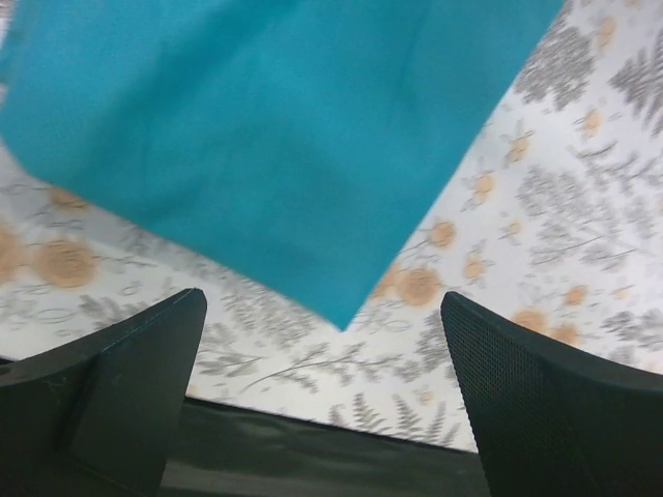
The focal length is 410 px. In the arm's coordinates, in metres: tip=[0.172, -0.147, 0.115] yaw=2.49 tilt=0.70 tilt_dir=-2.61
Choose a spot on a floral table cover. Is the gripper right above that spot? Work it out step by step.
Floral table cover: at (544, 228)
Where the gripper would land: (276, 251)
Error right in the image ≈ 0.201 m
Error up in the image ≈ 0.001 m
Image right, in the arm's axes = (cos(yaw), sin(yaw)) = (cos(2.49), sin(2.49)) = (-0.795, 0.606)
Image up, in the arm's axes = (-sin(yaw), cos(yaw)) = (-0.606, -0.795)
Move = error right · image right + error up · image up = 0.201 · (-0.795, 0.606) + 0.001 · (-0.606, -0.795) = (-0.160, 0.121) m
New position = tip + move = (0.172, -0.147) + (-0.160, 0.121) = (0.012, -0.026) m
Length of the move = √((-0.160)² + 0.121²) = 0.201 m
Lined up (within 0.02 m)? 0.201 ≥ 0.02, so no
